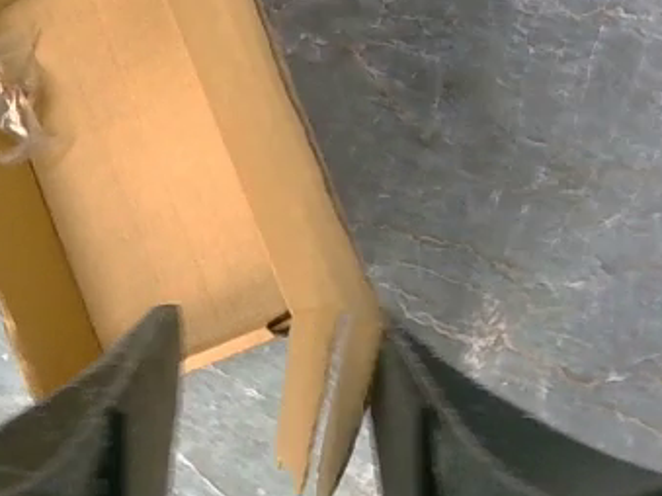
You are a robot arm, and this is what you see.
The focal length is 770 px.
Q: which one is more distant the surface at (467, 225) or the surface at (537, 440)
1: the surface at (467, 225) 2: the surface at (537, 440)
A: 1
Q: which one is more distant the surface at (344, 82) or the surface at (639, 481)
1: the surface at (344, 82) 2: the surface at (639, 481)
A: 1
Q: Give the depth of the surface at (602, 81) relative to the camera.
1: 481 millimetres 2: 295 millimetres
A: 2
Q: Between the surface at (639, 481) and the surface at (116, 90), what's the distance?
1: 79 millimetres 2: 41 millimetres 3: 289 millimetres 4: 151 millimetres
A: 3
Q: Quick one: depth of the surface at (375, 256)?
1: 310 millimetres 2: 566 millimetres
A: 1
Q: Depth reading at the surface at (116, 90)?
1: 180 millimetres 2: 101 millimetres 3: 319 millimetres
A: 3
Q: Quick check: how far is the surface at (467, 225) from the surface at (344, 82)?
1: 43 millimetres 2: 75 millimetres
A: 2
